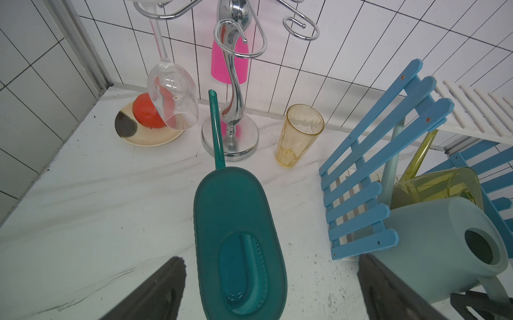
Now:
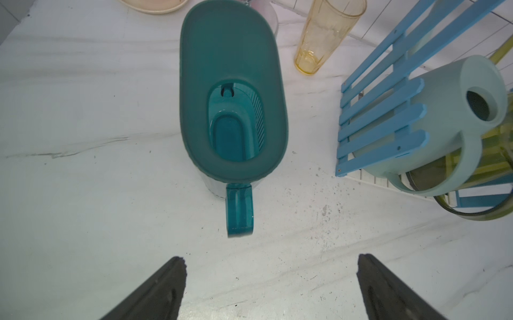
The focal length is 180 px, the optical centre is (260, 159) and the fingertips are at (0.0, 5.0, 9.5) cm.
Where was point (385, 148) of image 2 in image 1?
[368, 240]
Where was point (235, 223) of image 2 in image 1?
out of view
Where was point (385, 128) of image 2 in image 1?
[364, 221]
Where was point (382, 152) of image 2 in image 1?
[367, 244]
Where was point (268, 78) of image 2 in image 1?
[262, 223]
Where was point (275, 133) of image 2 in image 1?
[276, 279]
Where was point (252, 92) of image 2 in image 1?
[252, 238]
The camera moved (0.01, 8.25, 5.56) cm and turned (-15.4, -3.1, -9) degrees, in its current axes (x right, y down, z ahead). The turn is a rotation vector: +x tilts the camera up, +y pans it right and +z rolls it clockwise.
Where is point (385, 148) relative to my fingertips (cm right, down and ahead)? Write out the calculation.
In image 1: (368, 240)
Lens distortion: small, but non-square pixels can throw off triangulation
Depth by eye ≈ 24.7 cm
Right of the camera = (x − centre x) × depth / focal length = (385 − 260) × 24.7 / 180 = 17.2 cm
Down from the camera = (y − centre y) × depth / focal length = (148 − 159) × 24.7 / 180 = -1.5 cm
From the fingertips = (right, down, depth) − fingertips = (17.2, -1.5, 24.7) − (0.0, 5.0, 9.5) = (17.2, -6.5, 15.2) cm
Would the fingertips close on that exact spot? no
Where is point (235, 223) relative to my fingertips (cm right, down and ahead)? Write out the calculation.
In image 1: out of view, so can't triangulate
Depth by eye ≈ 15.4 cm
Right of the camera ≈ -2.1 cm
Down from the camera ≈ 5.1 cm
From the fingertips = (right, down, depth) − fingertips = (-2.1, 5.1, 15.4) − (0.0, 5.0, 9.5) = (-2.1, 0.1, 5.9) cm
Would the fingertips close on that exact spot? no
